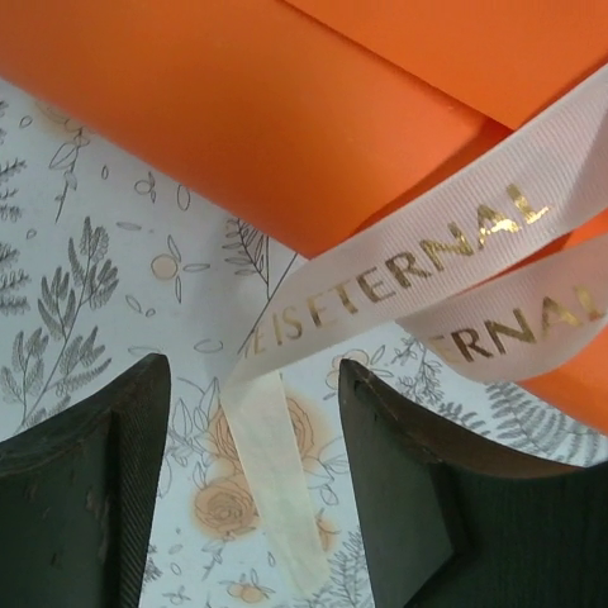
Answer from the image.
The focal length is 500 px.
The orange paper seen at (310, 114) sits 0.074 m from the gripper's fingertips.
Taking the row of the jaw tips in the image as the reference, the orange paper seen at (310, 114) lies above it.
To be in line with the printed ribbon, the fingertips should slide 0.063 m to the right.
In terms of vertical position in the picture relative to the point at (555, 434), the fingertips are further up.
